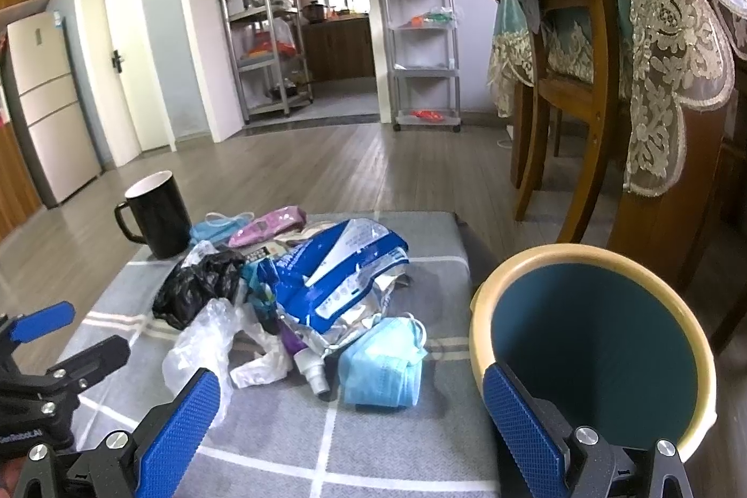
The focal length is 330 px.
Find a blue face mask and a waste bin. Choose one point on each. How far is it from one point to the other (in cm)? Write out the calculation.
Blue face mask: pixel (380, 368), depth: about 22.3 cm
Waste bin: pixel (597, 337), depth: about 32.6 cm
Difference in the image plane: about 28.8 cm
Depth difference = 32.6 - 22.3 = 10.3 cm
Straight-line distance = sqrt(difference in the image plane^2 + depth difference^2) = sqrt(28.8^2 + 10.3^2) = 30.6 cm
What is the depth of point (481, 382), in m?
0.21
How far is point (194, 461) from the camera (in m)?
0.21
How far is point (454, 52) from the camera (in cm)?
121.3
